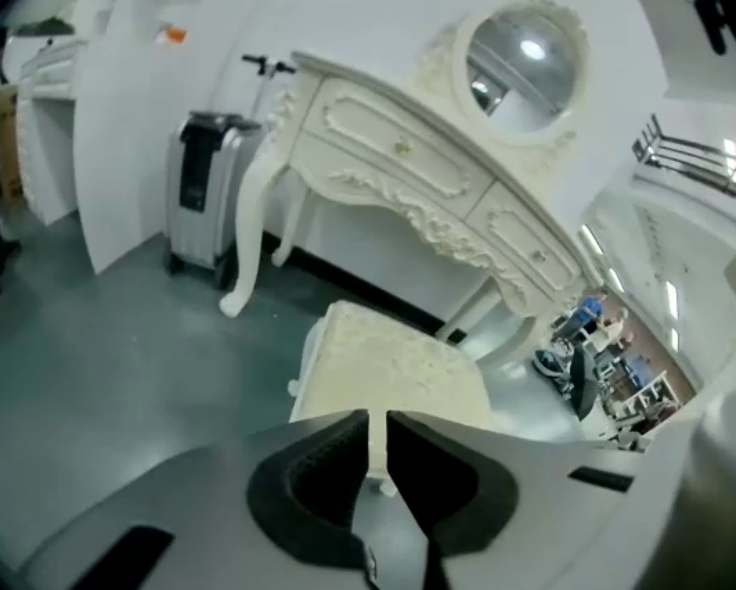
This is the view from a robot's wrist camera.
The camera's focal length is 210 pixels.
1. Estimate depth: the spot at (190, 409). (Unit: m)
Roughly 0.416 m
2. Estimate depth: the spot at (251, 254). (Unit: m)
Roughly 0.545 m
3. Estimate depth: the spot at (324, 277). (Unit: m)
Roughly 1.045 m
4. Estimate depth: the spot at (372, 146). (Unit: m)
Roughly 0.349 m
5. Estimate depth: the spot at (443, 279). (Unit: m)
Roughly 0.990 m
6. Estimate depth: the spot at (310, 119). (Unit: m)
Roughly 0.337 m
